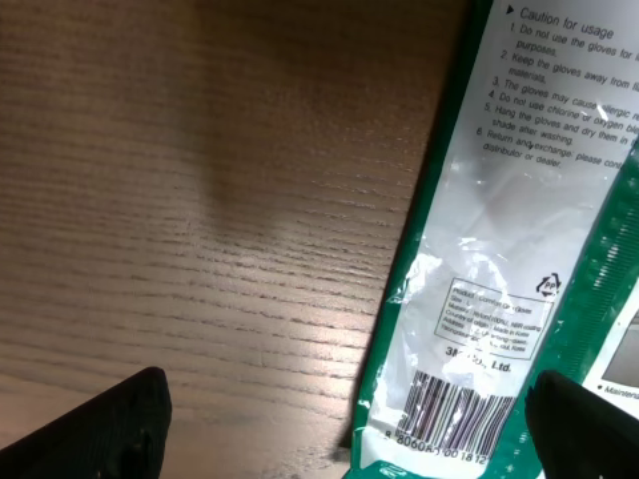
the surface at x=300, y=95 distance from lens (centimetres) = 12.6
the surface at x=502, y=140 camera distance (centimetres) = 11.9
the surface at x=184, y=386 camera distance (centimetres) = 16.3
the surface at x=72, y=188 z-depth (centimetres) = 13.8
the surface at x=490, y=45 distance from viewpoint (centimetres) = 11.2
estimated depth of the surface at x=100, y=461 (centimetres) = 7.6
